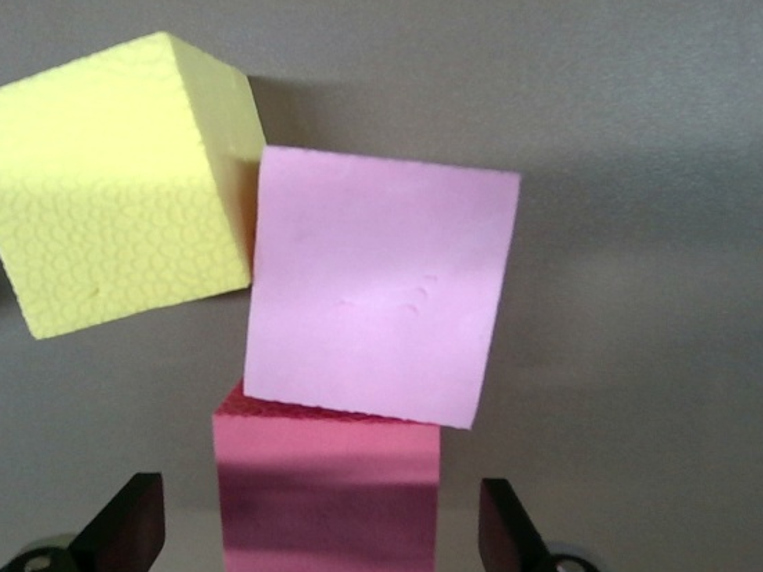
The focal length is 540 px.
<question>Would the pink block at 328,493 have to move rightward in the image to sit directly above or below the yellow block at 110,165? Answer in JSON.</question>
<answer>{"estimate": "no"}</answer>
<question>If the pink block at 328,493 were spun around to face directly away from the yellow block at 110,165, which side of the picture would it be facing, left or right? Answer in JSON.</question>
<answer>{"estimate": "right"}</answer>
